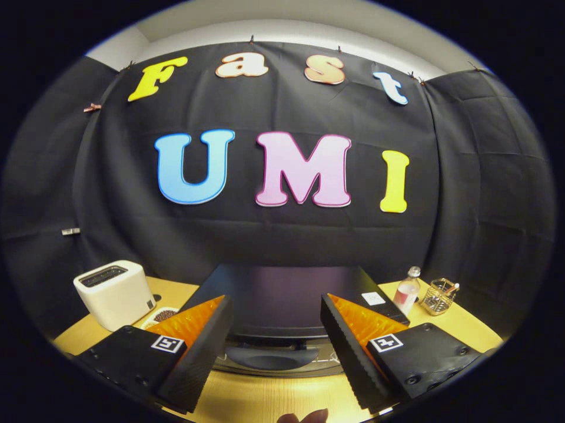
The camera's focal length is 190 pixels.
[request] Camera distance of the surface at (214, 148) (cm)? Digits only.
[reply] 68.4
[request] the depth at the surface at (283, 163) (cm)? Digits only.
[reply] 70.1
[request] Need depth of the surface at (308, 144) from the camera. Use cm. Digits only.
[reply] 70.0
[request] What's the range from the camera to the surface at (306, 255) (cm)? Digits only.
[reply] 74.0
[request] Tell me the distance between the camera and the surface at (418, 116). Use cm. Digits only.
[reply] 71.9
